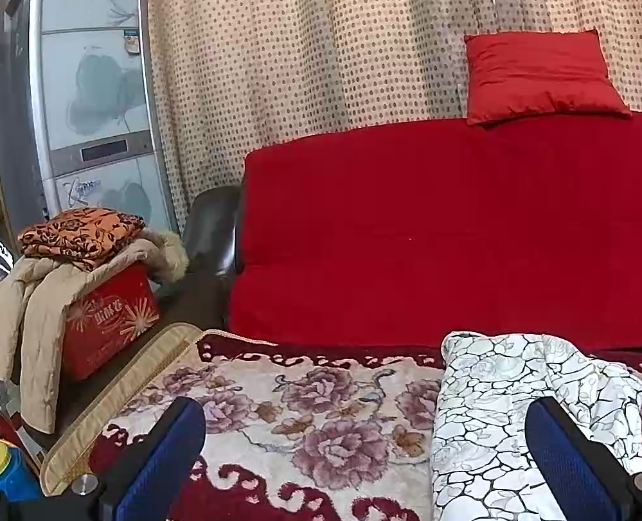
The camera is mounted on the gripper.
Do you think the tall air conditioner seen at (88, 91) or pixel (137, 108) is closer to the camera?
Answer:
The tall air conditioner seen at (88, 91)
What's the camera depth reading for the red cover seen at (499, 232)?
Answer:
30.4 inches
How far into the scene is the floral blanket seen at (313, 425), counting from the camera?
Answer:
22.2 inches
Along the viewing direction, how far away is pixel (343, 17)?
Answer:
40.4 inches
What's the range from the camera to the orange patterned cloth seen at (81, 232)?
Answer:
29.6 inches
